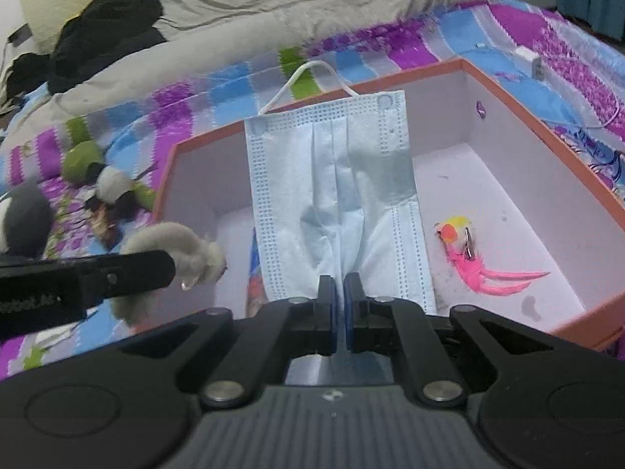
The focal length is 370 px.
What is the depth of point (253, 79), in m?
0.64
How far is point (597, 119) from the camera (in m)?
0.40
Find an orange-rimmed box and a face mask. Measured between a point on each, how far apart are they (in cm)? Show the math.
Orange-rimmed box: at (486, 161), depth ≈ 40.7 cm
Face mask: at (332, 179), depth ≈ 19.4 cm
Gap across the image ≈ 18.0 cm
Depth gap = 40.7 - 19.4 = 21.3 cm
Total distance = √(gap across the image² + depth gap²) = √(18.0² + 21.3²) = 27.9 cm
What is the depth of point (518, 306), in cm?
28.4
